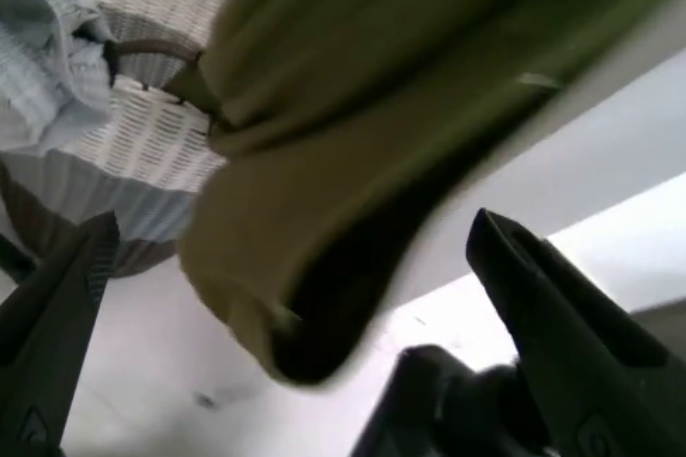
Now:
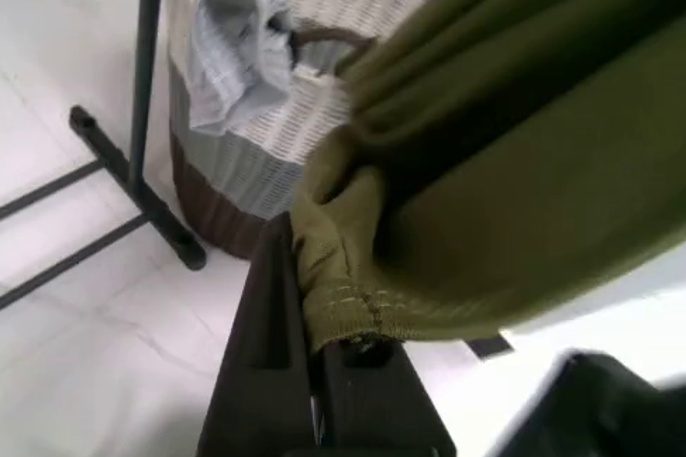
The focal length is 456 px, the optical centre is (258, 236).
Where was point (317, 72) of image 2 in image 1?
[144, 86]
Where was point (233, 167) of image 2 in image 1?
[64, 185]
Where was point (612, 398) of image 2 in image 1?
[440, 387]
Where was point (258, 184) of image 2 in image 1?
[96, 201]
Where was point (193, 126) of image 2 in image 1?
[3, 148]
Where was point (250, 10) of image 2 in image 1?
[50, 18]
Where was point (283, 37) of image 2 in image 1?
[97, 49]
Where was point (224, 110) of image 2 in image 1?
[35, 133]
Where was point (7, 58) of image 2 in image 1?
out of view
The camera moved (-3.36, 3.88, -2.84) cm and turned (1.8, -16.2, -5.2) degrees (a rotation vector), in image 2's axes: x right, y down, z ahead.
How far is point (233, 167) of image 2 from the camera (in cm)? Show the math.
Match in image 1: (64, 185)
Lens distortion: small
With the camera's turn undone = (64, 185) rotated by (-1.8, 16.2, 5.2) degrees = (208, 192)
Disparity in x = 208 - 233 = -25 px
Pixels from centre = 208 - 258 = -50 px
Depth = (focal length * move right - pixels from centre * move ahead) / disparity = (456 * (-3.36) - (-50) * (-2.84)) / (-25) = (-1532.16 - 142) / (-25) = -1674.16 / (-25) = 67.0 cm
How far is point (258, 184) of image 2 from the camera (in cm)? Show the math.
Match in image 1: (96, 201)
Lens distortion: small
With the camera's turn undone = (96, 201) rotated by (-1.8, 16.2, 5.2) degrees = (234, 209)
Disparity in y = 209 - 184 = 25 px
Pixels from centre = 209 - 236 = -27 px
Depth = (focal length * move down - pixels from centre * move ahead) / disparity = (456 * 3.88 - (-27) * (-2.84)) / 25 = (1769.28 - 76.68) / 25 = 1692.6 / 25 = 67.7 cm
